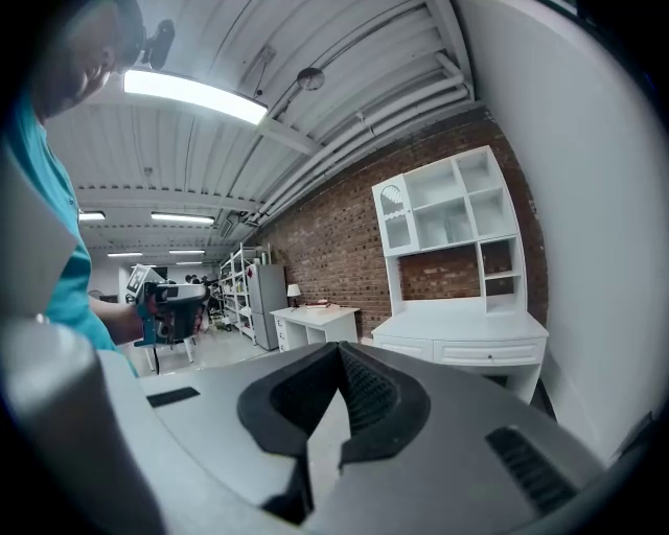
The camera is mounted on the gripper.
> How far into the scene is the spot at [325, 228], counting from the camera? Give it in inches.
about 84.6 inches
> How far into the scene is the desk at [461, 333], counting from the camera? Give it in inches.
about 27.3 inches
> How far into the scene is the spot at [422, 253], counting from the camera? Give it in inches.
about 53.3 inches
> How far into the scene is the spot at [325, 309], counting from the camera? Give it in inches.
about 70.0 inches
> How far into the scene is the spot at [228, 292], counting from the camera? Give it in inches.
about 153.6 inches
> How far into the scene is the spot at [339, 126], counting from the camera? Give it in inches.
about 60.2 inches
